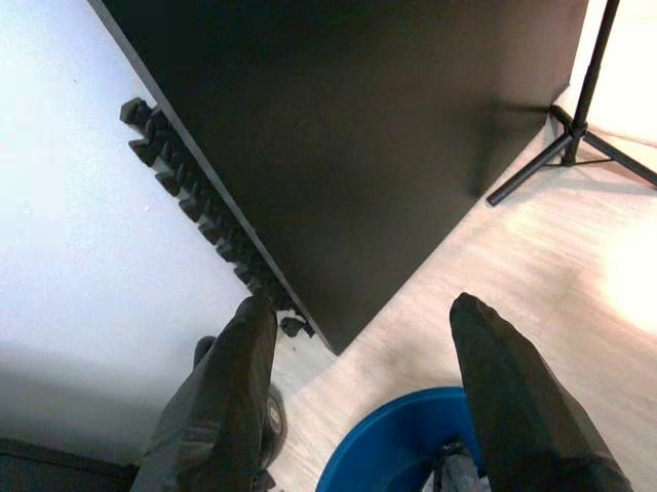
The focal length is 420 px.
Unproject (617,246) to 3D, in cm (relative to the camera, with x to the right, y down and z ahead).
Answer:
(56.6, 0.4, 81.8)

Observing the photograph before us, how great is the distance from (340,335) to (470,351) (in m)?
0.718

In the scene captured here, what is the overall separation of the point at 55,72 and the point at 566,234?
89.5 cm

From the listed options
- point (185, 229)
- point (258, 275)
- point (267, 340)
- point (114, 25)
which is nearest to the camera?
point (267, 340)

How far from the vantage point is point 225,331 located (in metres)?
0.088

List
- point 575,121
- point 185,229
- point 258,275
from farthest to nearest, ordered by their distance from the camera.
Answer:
point 575,121, point 258,275, point 185,229

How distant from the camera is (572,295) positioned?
0.787m

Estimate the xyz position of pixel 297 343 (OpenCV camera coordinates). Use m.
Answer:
(-0.067, 0.207, 0.874)

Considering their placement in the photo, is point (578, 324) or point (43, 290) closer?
point (43, 290)

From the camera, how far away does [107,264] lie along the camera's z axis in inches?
21.43

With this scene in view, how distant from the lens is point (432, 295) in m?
0.866

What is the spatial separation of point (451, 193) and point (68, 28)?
0.669 meters

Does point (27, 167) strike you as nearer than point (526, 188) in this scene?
Yes

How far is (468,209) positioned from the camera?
94.3 cm

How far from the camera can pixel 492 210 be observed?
37.23 inches

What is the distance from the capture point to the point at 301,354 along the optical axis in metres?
0.860

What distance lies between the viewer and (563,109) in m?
1.073

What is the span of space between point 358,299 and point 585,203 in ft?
1.783

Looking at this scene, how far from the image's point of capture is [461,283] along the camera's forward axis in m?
0.864

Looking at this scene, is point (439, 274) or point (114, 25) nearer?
point (114, 25)

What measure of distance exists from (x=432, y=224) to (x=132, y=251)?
1.816 feet

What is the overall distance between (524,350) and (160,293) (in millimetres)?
621

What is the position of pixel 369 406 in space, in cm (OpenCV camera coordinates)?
(7.3, 29.7, 77.0)
